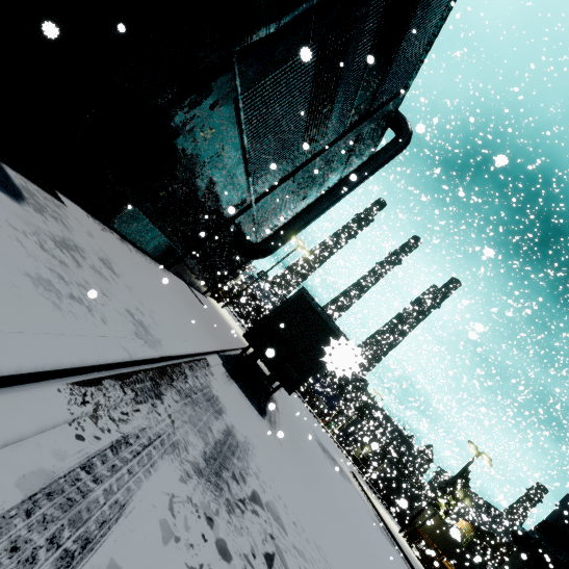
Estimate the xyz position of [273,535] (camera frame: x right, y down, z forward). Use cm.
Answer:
(-18, 382, 512)

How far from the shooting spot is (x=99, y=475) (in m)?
2.75

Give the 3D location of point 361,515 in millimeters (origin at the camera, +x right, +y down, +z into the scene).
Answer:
(3765, 11346, 16608)

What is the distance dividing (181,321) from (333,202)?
41.4 feet

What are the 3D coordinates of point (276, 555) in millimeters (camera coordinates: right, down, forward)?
(-123, 3781, 4678)

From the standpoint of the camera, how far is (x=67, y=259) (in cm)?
470

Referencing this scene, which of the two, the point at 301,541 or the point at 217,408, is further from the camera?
the point at 217,408

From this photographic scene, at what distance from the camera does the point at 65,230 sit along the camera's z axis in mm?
5557

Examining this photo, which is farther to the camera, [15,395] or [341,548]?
[341,548]

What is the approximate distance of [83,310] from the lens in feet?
13.1

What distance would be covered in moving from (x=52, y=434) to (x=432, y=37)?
18.3m

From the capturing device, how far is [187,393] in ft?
20.4

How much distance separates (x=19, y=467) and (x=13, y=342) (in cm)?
86

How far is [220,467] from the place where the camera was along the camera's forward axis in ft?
16.8

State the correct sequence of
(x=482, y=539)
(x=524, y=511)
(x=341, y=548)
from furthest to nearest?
(x=524, y=511), (x=482, y=539), (x=341, y=548)

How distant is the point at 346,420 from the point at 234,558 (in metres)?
56.4

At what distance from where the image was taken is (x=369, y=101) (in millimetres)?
15796

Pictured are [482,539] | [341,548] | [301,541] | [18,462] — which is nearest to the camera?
[18,462]

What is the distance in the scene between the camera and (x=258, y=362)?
91.7 ft

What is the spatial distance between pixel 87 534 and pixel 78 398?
1169mm

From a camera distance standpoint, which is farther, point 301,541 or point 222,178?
point 222,178

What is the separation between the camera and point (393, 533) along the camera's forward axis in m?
23.0

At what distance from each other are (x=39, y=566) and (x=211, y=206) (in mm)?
12341
